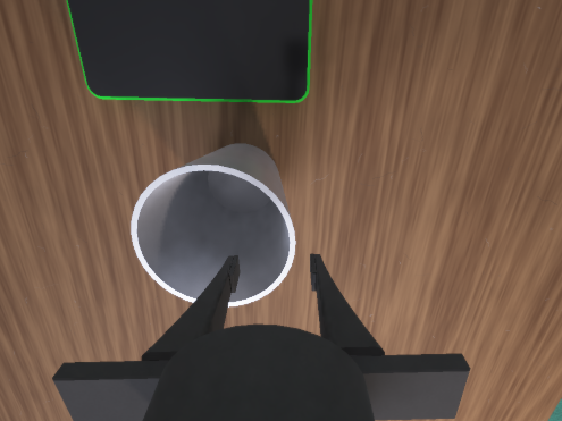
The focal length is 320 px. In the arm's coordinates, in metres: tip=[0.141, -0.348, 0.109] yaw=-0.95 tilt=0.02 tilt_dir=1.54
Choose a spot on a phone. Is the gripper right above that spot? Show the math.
Phone: pixel (192, 35)
Where the gripper would land: (280, 208)
Offset right in the image ≈ -0.055 m
Offset up in the image ≈ 0.106 m
Image right, in the arm's axes = (cos(yaw), sin(yaw)) = (cos(-0.95), sin(-0.95)) = (0.582, -0.813)
Image up, in the arm's axes = (-sin(yaw), cos(yaw)) = (0.813, 0.582)
Move = offset right × image right + offset up × image up = -0.055 × (0.582, -0.813) + 0.106 × (0.813, 0.582) = (0.054, 0.106) m
New position = tip + move = (0.141, -0.348) + (0.054, 0.106) = (0.195, -0.242) m
Length of the move = √(0.054² + 0.106²) = 0.119 m
Lined up (within 0.02 m)? 0.119 ≥ 0.02, so no
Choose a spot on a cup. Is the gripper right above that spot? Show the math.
Cup: pixel (216, 225)
Where the gripper would land: (280, 208)
Offset right in the image ≈ -0.050 m
Offset up in the image ≈ -0.021 m
Image right, in the arm's axes = (cos(yaw), sin(yaw)) = (cos(-0.95), sin(-0.95)) = (0.582, -0.813)
Image up, in the arm's axes = (-sin(yaw), cos(yaw)) = (0.813, 0.582)
Move = offset right × image right + offset up × image up = -0.050 × (0.582, -0.813) + (-0.021) × (0.813, 0.582) = (-0.046, 0.028) m
New position = tip + move = (0.141, -0.348) + (-0.046, 0.028) = (0.095, -0.320) m
Length of the move = √((-0.046)² + 0.028²) = 0.054 m
Lined up (within 0.02 m)? 0.054 ≥ 0.02, so no
